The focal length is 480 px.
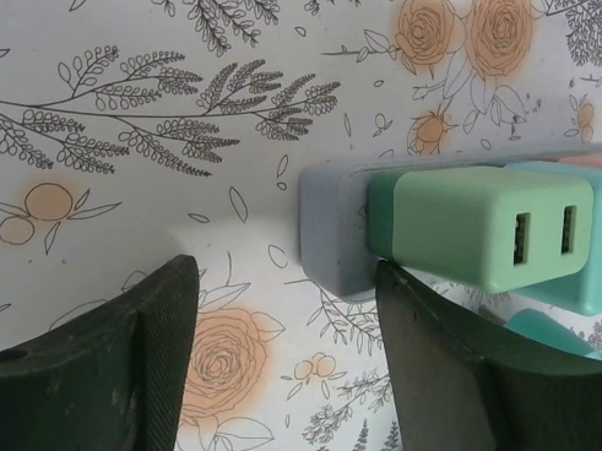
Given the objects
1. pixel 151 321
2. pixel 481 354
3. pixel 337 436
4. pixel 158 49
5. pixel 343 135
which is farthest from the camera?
pixel 337 436

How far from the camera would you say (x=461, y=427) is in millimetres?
76

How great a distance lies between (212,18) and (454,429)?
0.120 m

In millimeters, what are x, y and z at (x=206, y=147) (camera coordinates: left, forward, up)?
(29, 146, 24)

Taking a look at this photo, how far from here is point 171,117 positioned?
0.452 feet

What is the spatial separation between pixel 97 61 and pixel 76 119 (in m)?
0.016

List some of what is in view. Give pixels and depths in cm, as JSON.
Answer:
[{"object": "green plug", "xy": [482, 228], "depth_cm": 11.1}]

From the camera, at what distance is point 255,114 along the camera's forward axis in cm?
15.1

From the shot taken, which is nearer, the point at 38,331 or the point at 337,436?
the point at 38,331

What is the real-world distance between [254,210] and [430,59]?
8.9 cm

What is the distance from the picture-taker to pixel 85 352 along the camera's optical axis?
75 millimetres

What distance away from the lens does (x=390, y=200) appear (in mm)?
137

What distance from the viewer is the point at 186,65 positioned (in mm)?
136

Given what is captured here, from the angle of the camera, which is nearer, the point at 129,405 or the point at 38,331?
the point at 129,405

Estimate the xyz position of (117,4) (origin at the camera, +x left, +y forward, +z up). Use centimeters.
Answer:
(4.9, 12.3, 5.9)

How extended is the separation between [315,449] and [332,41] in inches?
6.34

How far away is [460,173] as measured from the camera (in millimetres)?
129

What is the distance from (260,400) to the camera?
7.15 inches
